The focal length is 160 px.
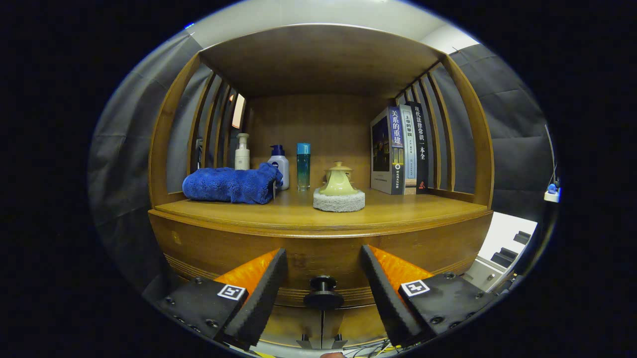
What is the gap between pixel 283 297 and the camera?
0.475 feet

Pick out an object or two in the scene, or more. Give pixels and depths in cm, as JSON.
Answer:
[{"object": "blue towel", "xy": [231, 185], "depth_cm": 22.9}, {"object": "drawer", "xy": [318, 258], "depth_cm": 14.5}, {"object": "countertop", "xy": [407, 211], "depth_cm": 20.1}, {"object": "scrubber", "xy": [339, 195], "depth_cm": 22.6}]

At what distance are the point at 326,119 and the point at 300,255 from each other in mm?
500

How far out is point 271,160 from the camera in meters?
0.445

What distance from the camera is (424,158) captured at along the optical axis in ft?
1.129

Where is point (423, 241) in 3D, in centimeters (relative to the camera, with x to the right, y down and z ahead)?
(11.5, 7.3, 14.9)

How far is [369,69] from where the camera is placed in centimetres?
32.3

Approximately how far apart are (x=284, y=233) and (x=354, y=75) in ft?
1.627

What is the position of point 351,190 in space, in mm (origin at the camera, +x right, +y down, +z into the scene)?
(43, 8, 235)

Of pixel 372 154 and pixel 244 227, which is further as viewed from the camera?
pixel 372 154

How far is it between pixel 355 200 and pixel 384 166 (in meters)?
0.230

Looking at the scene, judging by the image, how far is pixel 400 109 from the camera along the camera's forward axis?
331 mm

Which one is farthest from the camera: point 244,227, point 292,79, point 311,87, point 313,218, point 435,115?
point 311,87

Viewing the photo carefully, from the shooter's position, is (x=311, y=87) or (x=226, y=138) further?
(x=311, y=87)

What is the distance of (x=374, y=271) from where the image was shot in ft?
0.319

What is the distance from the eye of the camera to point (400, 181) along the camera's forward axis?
0.355 m

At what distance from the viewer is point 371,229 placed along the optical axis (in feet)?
0.502

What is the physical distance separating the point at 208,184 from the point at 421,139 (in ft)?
1.531
